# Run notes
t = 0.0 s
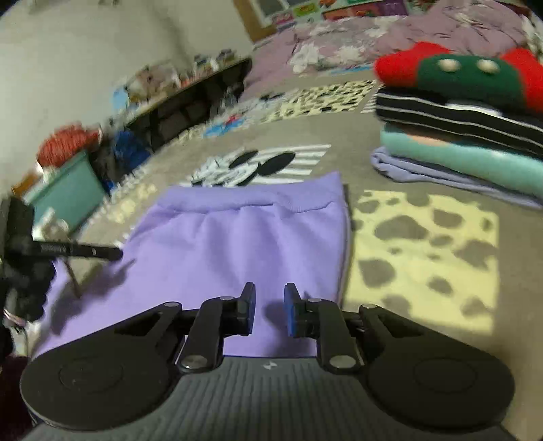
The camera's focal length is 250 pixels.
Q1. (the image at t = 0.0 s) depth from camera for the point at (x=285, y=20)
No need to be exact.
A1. 120 centimeters

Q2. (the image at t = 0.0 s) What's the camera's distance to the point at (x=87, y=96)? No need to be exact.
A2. 126 centimeters

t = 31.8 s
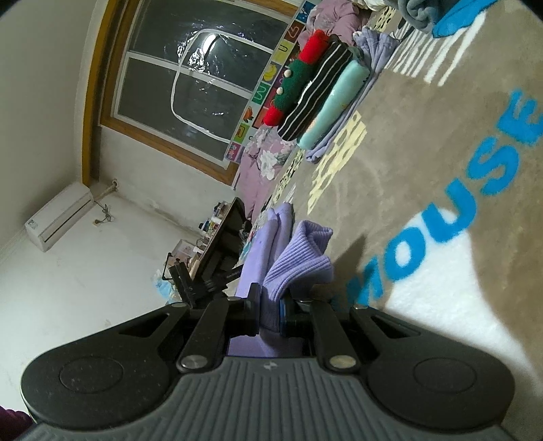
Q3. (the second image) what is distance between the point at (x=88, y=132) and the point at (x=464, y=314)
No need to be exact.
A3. 282 centimeters

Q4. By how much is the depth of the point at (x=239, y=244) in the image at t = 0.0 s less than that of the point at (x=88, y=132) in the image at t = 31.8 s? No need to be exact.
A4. 169 centimeters

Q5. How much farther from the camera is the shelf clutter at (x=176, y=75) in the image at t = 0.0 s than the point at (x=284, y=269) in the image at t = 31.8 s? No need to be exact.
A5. 145 centimeters

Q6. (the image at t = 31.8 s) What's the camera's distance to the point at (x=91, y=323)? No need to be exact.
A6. 153 centimeters

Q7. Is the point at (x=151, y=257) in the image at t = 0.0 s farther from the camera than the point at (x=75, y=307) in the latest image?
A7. no

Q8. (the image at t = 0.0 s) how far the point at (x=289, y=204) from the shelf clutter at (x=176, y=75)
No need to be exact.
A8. 189 centimeters

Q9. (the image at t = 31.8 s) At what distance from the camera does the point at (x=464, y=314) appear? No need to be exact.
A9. 6 centimeters

